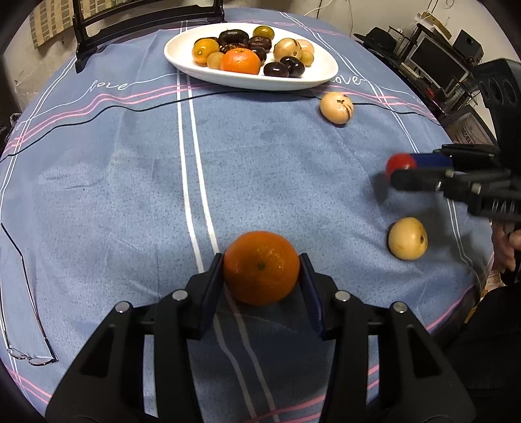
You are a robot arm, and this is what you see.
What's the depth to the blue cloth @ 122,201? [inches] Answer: 5.1
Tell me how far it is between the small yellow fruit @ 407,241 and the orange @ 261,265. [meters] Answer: 0.119
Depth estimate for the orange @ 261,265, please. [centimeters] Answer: 9.9
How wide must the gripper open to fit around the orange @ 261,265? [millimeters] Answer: 41
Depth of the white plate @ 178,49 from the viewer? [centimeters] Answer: 21.2
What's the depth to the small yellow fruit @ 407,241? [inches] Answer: 4.9
